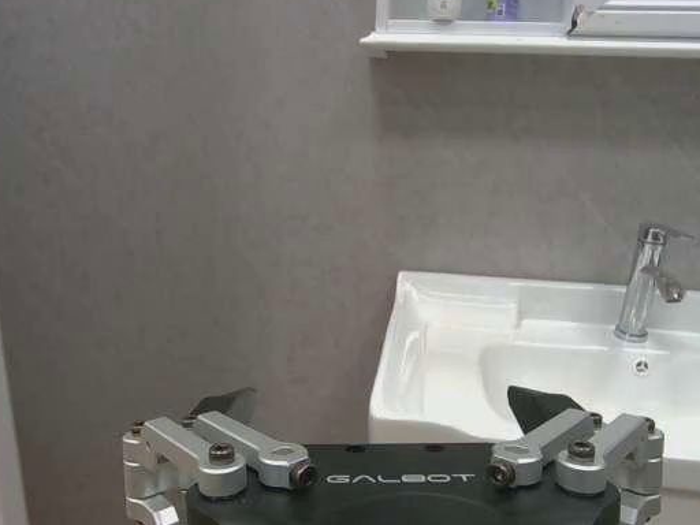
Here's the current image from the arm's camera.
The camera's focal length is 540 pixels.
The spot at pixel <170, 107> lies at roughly ninety-five centimetres from the camera.
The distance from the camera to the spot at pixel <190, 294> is one hundred four centimetres.
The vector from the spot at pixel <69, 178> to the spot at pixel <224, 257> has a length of thirty-two centimetres.
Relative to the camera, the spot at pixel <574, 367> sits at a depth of eighty-four centimetres.
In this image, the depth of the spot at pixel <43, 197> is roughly one hundred two centimetres.
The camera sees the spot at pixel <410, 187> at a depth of ninety-four centimetres.
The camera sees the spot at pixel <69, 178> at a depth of one hundred centimetres.
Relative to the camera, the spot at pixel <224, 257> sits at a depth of one hundred one centimetres.
